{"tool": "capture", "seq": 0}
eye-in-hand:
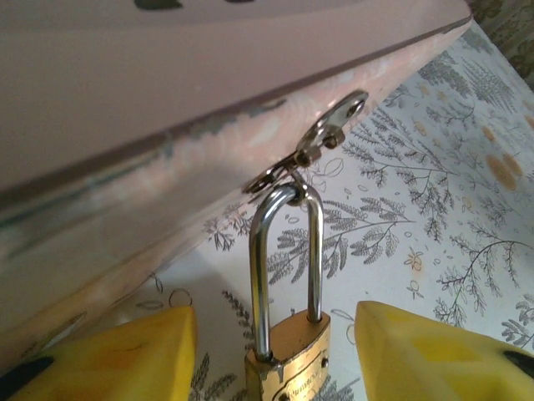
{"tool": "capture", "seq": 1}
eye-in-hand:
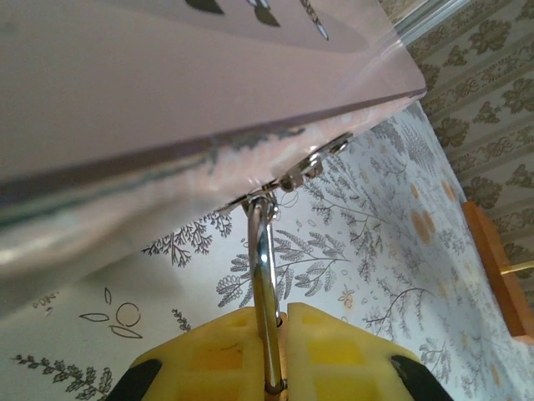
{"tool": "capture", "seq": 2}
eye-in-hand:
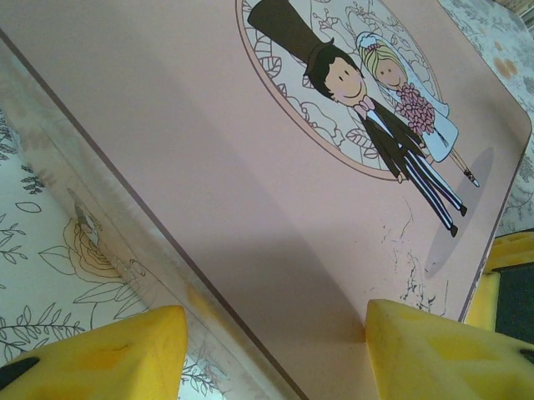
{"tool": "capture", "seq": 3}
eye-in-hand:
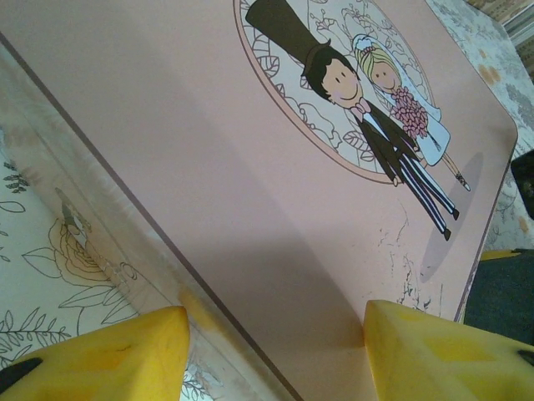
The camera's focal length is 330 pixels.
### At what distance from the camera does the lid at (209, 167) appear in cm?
8.7 centimetres

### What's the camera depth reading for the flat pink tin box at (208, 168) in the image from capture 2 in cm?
9.0 centimetres

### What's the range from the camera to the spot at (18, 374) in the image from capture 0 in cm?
6.0 centimetres

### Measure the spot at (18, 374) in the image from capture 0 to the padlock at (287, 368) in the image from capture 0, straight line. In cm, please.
6.0 centimetres

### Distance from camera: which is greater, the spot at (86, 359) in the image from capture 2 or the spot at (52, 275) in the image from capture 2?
the spot at (52, 275) in the image from capture 2

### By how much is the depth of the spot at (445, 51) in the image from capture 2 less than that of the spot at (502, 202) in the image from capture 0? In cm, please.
7.3 centimetres

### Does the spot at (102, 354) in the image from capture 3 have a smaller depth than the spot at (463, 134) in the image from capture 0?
yes

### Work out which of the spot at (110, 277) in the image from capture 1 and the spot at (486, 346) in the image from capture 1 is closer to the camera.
the spot at (110, 277) in the image from capture 1

